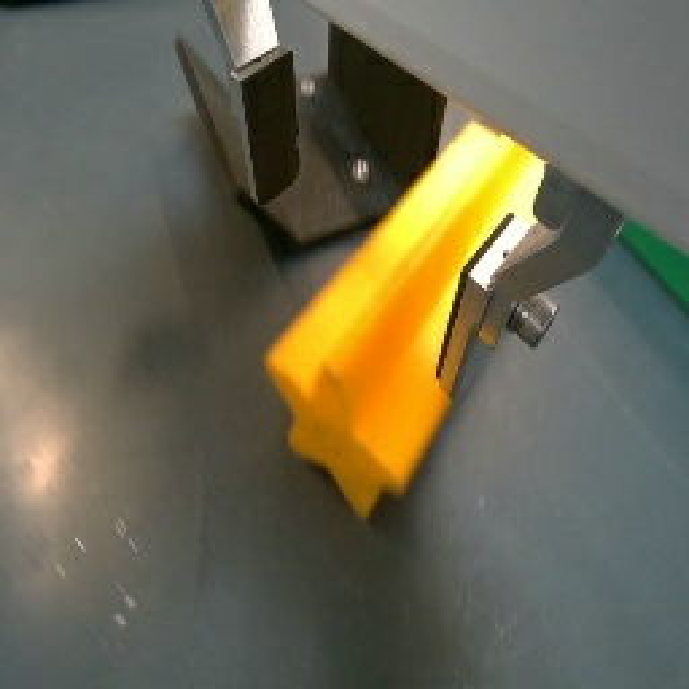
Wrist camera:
1. Give the 3D distance separating the spot at pixel (410, 445) and the spot at pixel (173, 526). Report lengths in inches.
3.3 in
2. what is distance between the spot at pixel (345, 601) and the spot at pixel (496, 623)
Report lengths in inches.
1.9 in
3. What distance is the spot at pixel (410, 445) from the camera at, in inches?
4.8 in
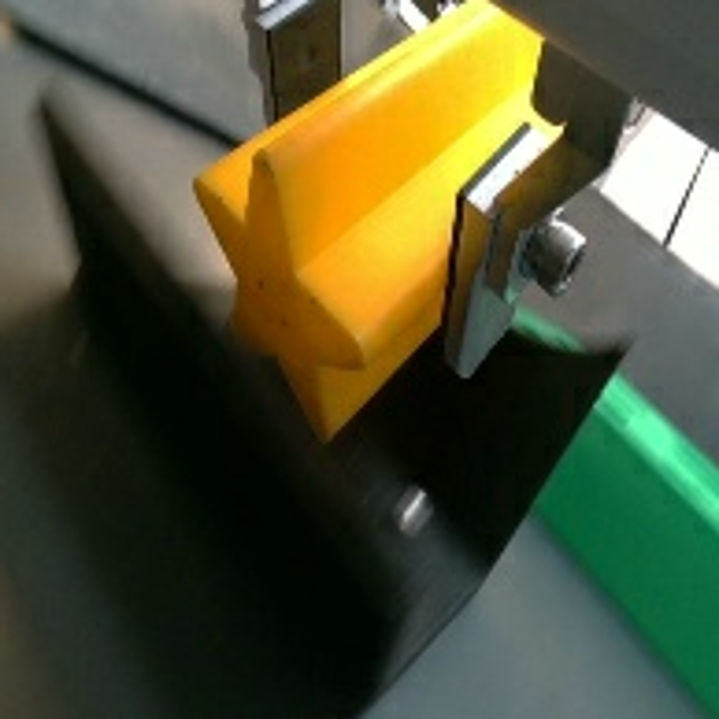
4. Give the 3D distance separating the spot at pixel (628, 272) and the spot at pixel (657, 668). Report lengths in inches.
15.6 in
5. what is distance between the spot at pixel (568, 168) and the spot at pixel (27, 650)
Report lengths in inches.
4.0 in
6. What distance is the spot at pixel (194, 498) from the camera at, in inches?
5.2 in
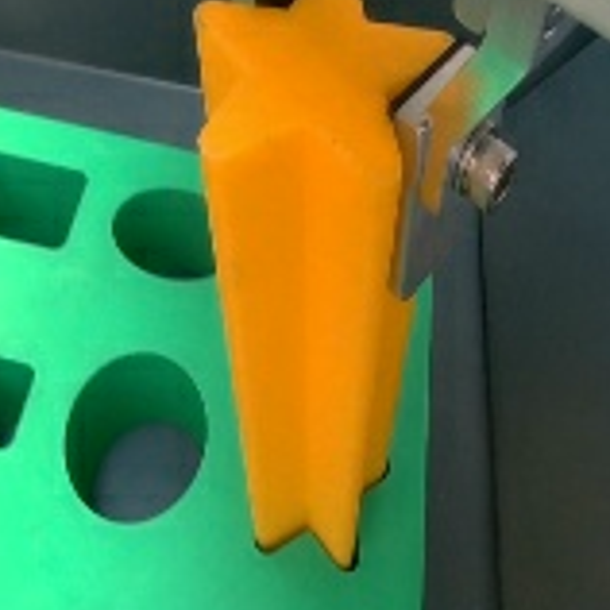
7. Give the 3D distance separating the spot at pixel (175, 59) and the spot at pixel (330, 565). Report lengths in inches.
10.2 in
8. what is distance between the spot at pixel (557, 608) and the spot at pixel (148, 229)
Report lengths in inches.
8.7 in
9. What distance is the spot at pixel (148, 229) from the camera at, in inches?
11.5 in
